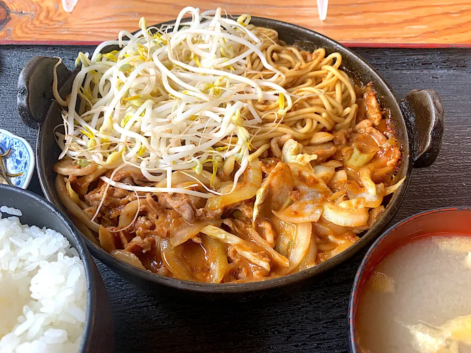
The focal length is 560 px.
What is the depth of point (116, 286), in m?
0.304
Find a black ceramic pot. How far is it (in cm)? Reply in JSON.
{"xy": [404, 114], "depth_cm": 32.3}
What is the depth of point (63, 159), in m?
0.322
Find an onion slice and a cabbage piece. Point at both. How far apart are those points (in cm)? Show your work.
Onion slice: at (345, 215), depth: about 28.7 cm
Cabbage piece: at (239, 246), depth: about 28.5 cm
Difference in the image plane: about 5.7 cm
Depth difference = 28.7 - 28.5 = 0.2 cm
Distance = sqrt(difference in the image plane^2 + depth difference^2) = sqrt(5.7^2 + 0.2^2) = 5.7 cm
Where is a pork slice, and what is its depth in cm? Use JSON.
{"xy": [188, 206], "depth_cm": 28.7}
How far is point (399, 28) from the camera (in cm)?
43.4
